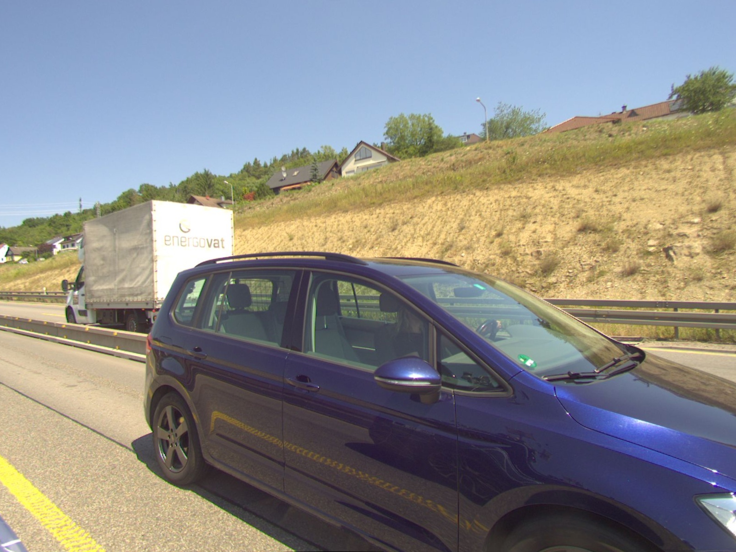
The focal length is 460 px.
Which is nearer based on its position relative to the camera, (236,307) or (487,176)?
(236,307)

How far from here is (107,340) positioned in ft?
30.6

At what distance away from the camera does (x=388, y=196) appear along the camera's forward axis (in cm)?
3028

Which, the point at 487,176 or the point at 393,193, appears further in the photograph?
the point at 393,193

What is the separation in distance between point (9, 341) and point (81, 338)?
3619mm

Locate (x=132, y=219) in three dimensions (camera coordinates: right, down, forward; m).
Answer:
(-5.86, -1.36, 11.04)

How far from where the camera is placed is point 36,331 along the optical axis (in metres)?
12.3

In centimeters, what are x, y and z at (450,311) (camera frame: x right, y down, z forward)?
(61, 26, 350)

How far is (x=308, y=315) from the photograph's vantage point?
162 inches

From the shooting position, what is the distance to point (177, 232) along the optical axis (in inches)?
396

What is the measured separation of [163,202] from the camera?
10023 millimetres

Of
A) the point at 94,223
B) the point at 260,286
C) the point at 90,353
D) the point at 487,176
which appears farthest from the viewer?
the point at 487,176

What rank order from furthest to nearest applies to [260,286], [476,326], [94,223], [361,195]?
1. [361,195]
2. [94,223]
3. [476,326]
4. [260,286]

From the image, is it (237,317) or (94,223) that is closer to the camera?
(237,317)

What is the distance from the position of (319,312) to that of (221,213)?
7.95 m

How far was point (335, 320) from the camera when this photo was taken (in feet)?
13.2

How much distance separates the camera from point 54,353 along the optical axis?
377 inches

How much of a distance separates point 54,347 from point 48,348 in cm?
38

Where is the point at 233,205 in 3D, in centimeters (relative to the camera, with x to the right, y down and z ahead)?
(-337, -171, 1131)

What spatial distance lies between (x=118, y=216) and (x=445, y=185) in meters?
20.1

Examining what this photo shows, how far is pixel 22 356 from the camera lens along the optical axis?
9222 mm

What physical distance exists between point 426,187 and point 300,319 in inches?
1013

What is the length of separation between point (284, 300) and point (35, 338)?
12.7 m
